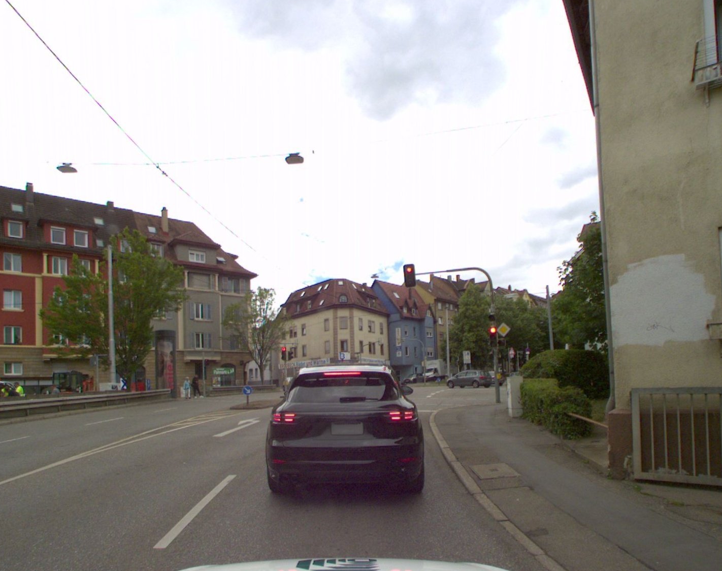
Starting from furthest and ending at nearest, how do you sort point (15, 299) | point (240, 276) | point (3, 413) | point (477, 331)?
point (477, 331)
point (240, 276)
point (15, 299)
point (3, 413)

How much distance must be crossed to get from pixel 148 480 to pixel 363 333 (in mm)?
65605

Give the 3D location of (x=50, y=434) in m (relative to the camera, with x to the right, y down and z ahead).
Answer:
(-8.52, 3.98, 12.46)

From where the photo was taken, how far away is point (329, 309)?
70.6 metres

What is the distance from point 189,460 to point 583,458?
6.40 metres

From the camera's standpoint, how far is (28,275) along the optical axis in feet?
145

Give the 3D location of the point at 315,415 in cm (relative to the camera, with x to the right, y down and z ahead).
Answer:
(-54, 148, 546)

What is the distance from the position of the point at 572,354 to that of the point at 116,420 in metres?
16.0

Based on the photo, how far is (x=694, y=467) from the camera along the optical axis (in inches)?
227

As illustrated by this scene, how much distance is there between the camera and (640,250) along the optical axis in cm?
661

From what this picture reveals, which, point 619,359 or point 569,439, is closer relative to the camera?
point 619,359

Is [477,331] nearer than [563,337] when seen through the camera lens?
No

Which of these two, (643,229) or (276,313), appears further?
(276,313)

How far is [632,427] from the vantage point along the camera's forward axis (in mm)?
6078

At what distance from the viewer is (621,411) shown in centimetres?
627

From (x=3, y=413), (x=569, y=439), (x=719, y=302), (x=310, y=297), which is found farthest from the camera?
(x=310, y=297)

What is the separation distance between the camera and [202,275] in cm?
5494

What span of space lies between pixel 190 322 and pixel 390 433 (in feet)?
167

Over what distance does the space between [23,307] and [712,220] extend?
51.0m

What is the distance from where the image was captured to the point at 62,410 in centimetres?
1976

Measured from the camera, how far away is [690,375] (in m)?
6.07

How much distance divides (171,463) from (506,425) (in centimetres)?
735

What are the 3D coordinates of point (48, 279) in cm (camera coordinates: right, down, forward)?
(-2893, -54, 4443)
